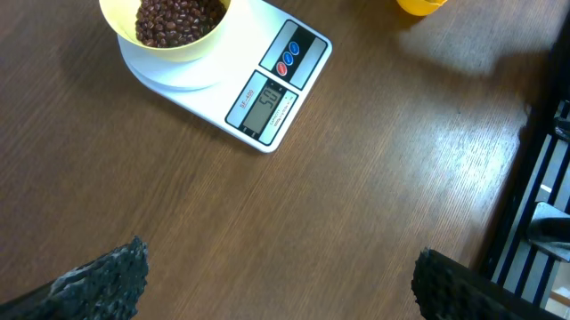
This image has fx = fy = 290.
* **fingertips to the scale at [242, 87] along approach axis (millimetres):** 243
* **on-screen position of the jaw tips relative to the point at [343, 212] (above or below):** below
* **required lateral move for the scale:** left
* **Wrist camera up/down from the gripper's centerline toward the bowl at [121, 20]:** up
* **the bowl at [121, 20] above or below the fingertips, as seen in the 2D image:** above
